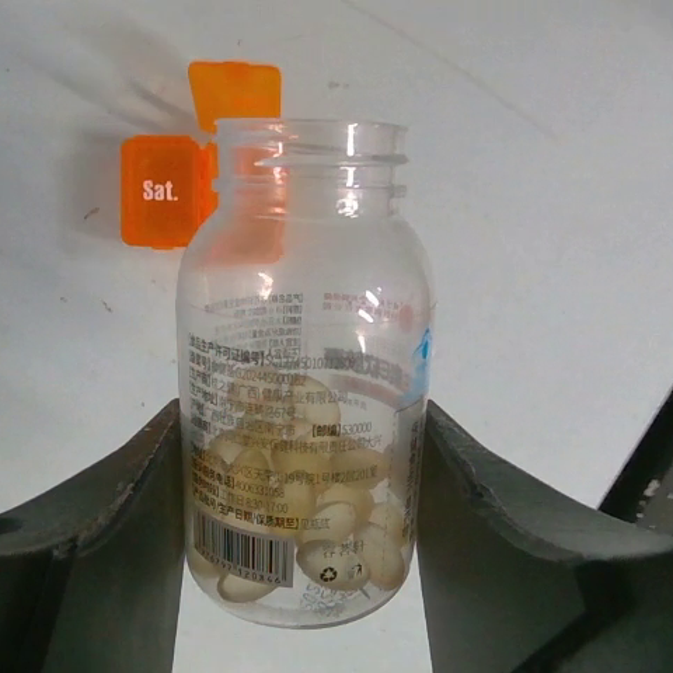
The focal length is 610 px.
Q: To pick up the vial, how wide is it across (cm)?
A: Approximately 4.5 cm
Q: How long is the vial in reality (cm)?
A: Approximately 8.8 cm
